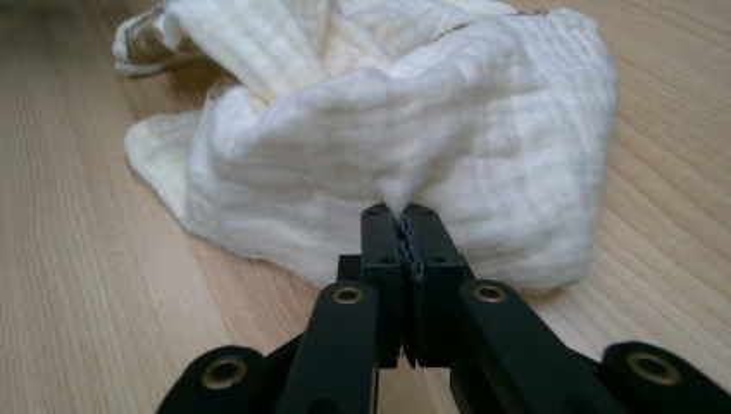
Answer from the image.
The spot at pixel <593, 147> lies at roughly 4.3 inches from the camera.
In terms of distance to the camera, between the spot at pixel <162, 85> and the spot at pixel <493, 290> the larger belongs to the spot at pixel <162, 85>.
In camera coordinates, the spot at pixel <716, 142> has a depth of 5.9 inches.
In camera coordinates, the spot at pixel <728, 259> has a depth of 4.9 inches.
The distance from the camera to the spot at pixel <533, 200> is 3.9 inches.
